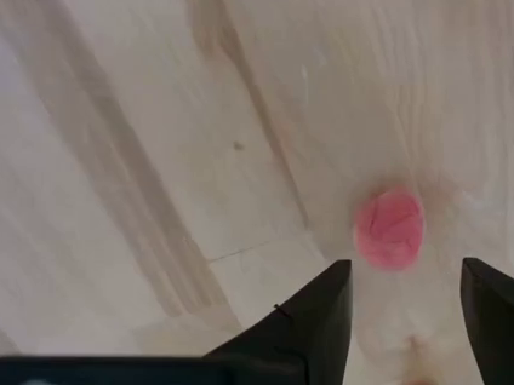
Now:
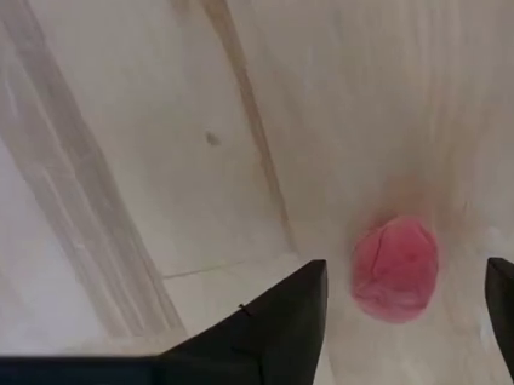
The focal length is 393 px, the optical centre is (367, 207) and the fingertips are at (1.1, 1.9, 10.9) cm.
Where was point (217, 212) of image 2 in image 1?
[247, 203]
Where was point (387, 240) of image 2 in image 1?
[380, 206]
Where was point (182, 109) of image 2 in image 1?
[213, 126]
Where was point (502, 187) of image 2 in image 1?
[466, 158]
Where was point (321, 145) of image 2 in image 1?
[321, 141]
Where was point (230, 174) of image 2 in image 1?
[254, 172]
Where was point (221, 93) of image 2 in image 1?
[241, 111]
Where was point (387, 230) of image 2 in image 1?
[379, 201]
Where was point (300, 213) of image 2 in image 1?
[311, 196]
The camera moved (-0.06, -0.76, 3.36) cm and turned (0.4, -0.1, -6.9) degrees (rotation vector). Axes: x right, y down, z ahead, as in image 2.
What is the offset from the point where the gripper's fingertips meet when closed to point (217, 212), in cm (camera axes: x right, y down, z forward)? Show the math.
Match in image 1: (247, 203)
Lens distortion: small
Without the rotation = (247, 203) rotated by (-0.4, 0.1, 6.9) degrees = (249, 191)
Shift in x = 249 - 217 = 32 px
Pixels from centre = 249 - 367 = -118 px
Depth = (focal length × move right - pixels from centre × move ahead) / shift = (393 × (-0.06) - (-118) × 3.36) / 32 = (-23.58 - (-396.48)) / 32 = 372.9 / 32 = 11.7 cm
Right of the camera = (x - centre x) × depth / focal length = (217 - 367) × 11.7 / 393 = -4.5 cm
Down from the camera = (y - centre y) × depth / focal length = (212 - 207) × 11.7 / 393 = 0.1 cm
From the fingertips = (right, down, depth) - fingertips = (-4.5, 0.1, 11.7) - (1.1, 1.9, 10.9) = (-5.6, -1.8, 0.8) cm
Would closing now pinch that exact spot? no
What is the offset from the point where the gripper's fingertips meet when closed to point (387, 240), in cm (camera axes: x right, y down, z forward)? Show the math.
Match in image 1: (380, 206)
Lens distortion: small
Without the rotation = (380, 206) rotated by (-0.4, 0.1, 6.9) degrees = (381, 210)
Shift in y = 210 - 240 = -30 px
Pixels from centre = 210 - 207 = 3 px
Depth = (focal length × move down - pixels from centre × move ahead) / shift = (393 × (-0.76) - 3 × 3.36) / (-30) = (-298.68 - 10.08) / (-30) = -308.76 / (-30) = 10.3 cm
Right of the camera = (x - centre x) × depth / focal length = (387 - 367) × 10.3 / 393 = 0.5 cm
Down from the camera = (y - centre y) × depth / focal length = (240 - 207) × 10.3 / 393 = 0.9 cm
From the fingertips = (right, down, depth) - fingertips = (0.5, 0.9, 10.3) - (1.1, 1.9, 10.9) = (-0.6, -1.0, -0.6) cm
Would closing now pinch that exact spot? maybe
